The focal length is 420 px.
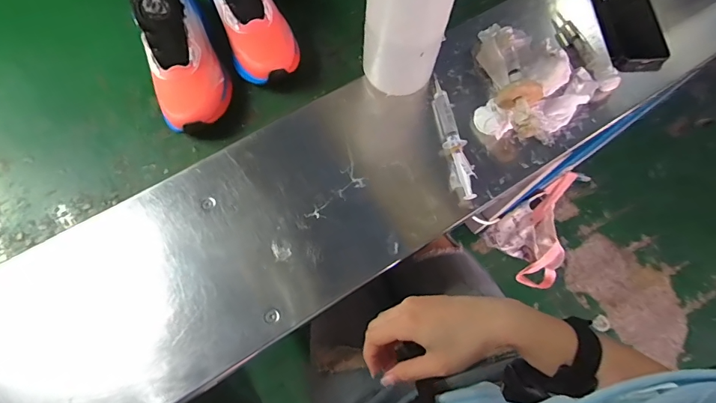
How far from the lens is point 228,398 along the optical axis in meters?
1.089

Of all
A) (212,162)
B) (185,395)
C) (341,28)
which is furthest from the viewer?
(341,28)

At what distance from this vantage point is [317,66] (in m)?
0.616

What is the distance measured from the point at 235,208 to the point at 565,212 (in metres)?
1.113

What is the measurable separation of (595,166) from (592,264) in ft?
1.306

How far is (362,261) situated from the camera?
0.493 m

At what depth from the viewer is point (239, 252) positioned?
0.490 m

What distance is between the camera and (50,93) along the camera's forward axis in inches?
22.61

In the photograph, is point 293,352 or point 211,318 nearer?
point 211,318

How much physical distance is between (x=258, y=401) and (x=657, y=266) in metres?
1.219

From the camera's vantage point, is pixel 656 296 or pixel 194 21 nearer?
pixel 194 21

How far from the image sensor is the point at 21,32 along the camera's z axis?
600mm

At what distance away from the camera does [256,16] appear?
0.553 m

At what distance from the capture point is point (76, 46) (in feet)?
1.948

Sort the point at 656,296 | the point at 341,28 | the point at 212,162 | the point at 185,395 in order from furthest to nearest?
the point at 656,296 → the point at 341,28 → the point at 212,162 → the point at 185,395

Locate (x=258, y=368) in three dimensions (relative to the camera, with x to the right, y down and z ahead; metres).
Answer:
(-0.257, 0.431, 1.100)

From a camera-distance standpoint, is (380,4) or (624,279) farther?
(624,279)

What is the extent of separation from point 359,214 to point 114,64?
15.81 inches

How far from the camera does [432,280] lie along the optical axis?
63.8 cm

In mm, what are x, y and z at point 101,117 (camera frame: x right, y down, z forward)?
(-342, -111, 566)

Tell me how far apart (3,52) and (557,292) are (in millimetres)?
1331

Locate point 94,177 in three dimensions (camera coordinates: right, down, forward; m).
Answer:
(-0.336, -0.031, 0.542)

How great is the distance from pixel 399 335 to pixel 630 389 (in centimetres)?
18.1
